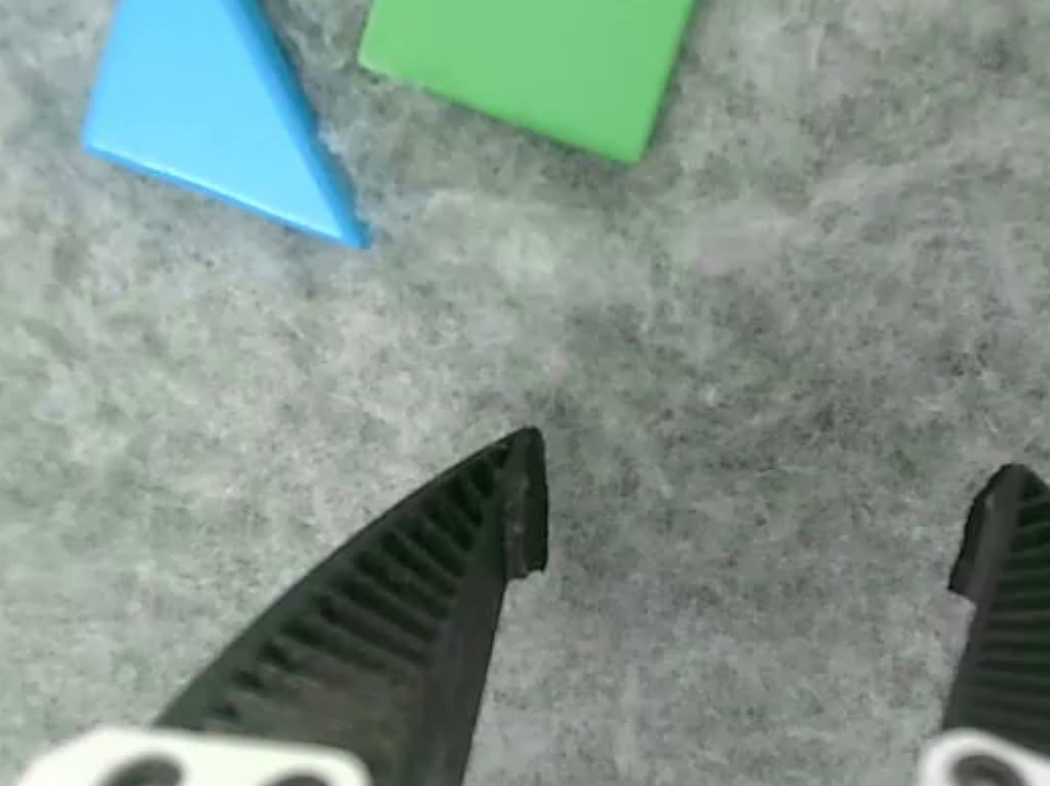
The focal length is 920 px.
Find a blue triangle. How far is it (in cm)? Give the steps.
Position in the image: (207, 70)
Edge pixels: (82, 138), (280, 45)
Size in pixels = √((280 − 82)² + (138 − 45)²) = 219 px
Physical size ≈ 2.5 cm
Depth = focal length × physical size / size in pixels = 920 × 2.5 / 219 = 10.5 cm
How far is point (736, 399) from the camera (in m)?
0.127
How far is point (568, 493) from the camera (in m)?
0.127
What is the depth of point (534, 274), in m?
0.122
